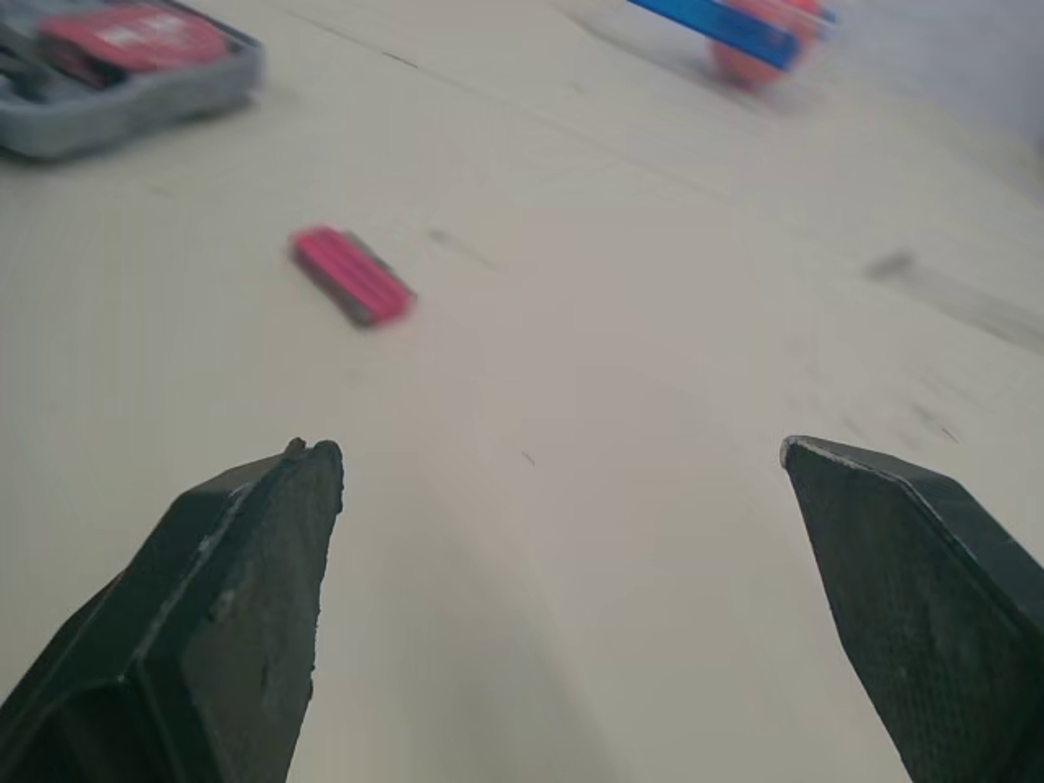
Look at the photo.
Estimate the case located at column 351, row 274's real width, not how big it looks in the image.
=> 2.1 centimetres
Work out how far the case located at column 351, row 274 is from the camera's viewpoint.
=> 21.2 centimetres
